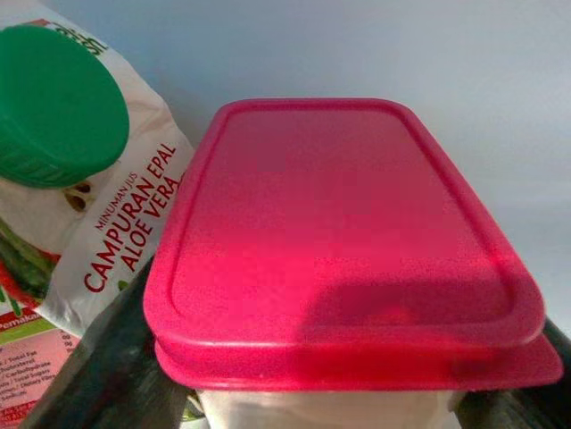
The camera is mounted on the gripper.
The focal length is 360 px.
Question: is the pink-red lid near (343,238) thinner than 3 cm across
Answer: no

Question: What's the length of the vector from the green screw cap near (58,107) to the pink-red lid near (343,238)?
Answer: approx. 6.0 cm

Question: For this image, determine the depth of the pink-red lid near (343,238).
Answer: approx. 6.2 cm

